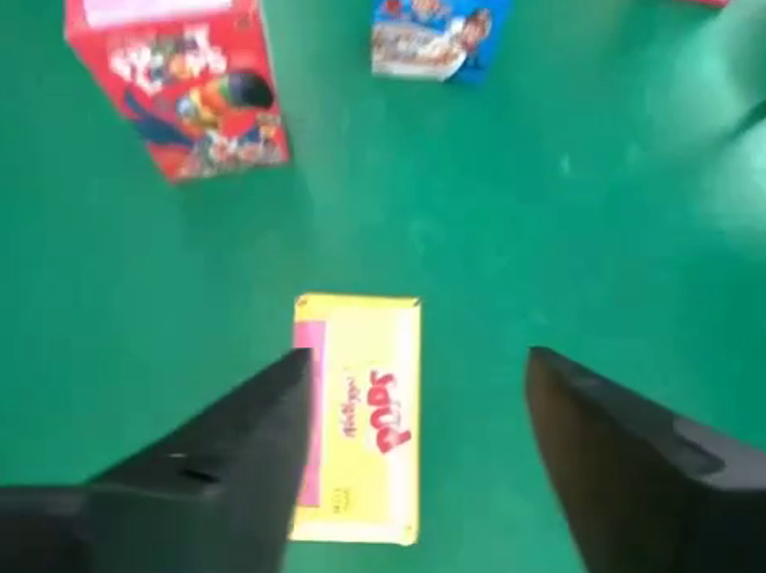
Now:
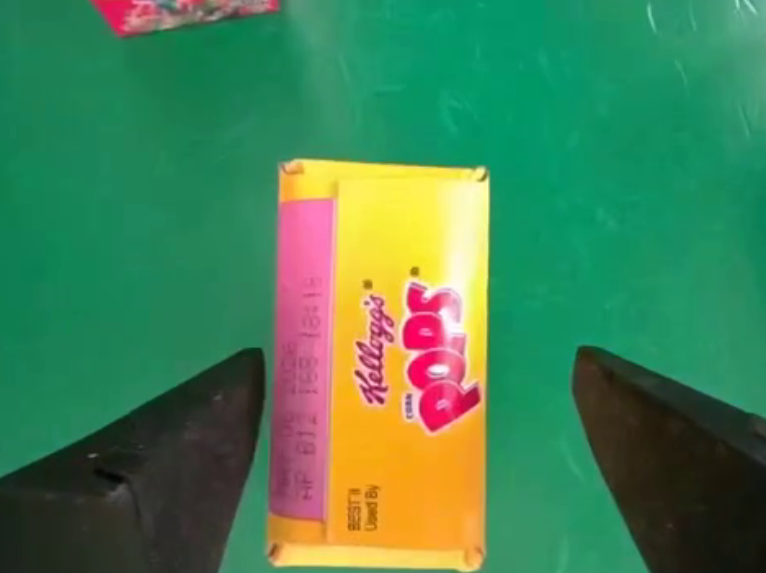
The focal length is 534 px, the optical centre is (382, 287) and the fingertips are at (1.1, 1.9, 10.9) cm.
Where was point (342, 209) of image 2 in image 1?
[331, 327]
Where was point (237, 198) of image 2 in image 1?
[257, 303]
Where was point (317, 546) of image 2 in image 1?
[314, 521]
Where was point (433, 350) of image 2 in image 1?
[384, 407]
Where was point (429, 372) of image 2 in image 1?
[381, 419]
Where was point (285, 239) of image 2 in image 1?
[296, 342]
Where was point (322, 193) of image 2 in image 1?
[319, 317]
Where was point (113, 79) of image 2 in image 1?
[166, 215]
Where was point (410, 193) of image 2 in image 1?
[372, 317]
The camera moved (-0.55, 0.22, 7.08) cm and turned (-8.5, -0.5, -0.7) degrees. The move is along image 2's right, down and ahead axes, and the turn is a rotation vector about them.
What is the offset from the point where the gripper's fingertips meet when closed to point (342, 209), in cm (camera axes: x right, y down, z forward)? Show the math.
Match in image 1: (331, 327)
Lens distortion: small
Without the rotation = (331, 327) rotated by (8.5, 0.5, 0.7) degrees = (336, 247)
Shift in y = 247 - 209 = 38 px
Pixels from centre = 247 - 287 = -40 px
Depth = (focal length * move down - pixels from centre * move ahead) / shift = (534 * 0.22 - (-40) * 7.08) / 38 = (117.48 - (-283.2)) / 38 = 400.68 / 38 = 10.5 cm
Right of the camera = (x - centre x) * depth / focal length = (342 - 382) * 10.5 / 534 = -0.8 cm
Down from the camera = (y - centre y) * depth / focal length = (209 - 287) * 10.5 / 534 = -1.5 cm
From the fingertips = (right, down, depth) - fingertips = (-0.8, -1.5, 10.5) - (1.1, 1.9, 10.9) = (-1.9, -3.4, -0.4) cm
Between the fingers? no
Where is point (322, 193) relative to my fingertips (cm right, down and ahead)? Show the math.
Match in image 1: (319, 317)
Lens distortion: small
Without the rotation = (319, 317) rotated by (8.5, 0.5, 0.7) degrees = (324, 237)
Shift in y = 237 - 193 = 44 px
Pixels from centre = 237 - 287 = -50 px
Depth = (focal length * move down - pixels from centre * move ahead) / shift = (534 * 0.22 - (-50) * 7.08) / 44 = (117.48 - (-354)) / 44 = 471.48 / 44 = 10.7 cm
Right of the camera = (x - centre x) * depth / focal length = (322 - 382) * 10.7 / 534 = -1.2 cm
Down from the camera = (y - centre y) * depth / focal length = (193 - 287) * 10.7 / 534 = -1.9 cm
From the fingertips = (right, down, depth) - fingertips = (-1.2, -1.9, 10.7) - (1.1, 1.9, 10.9) = (-2.3, -3.8, -0.2) cm
Between the fingers? no
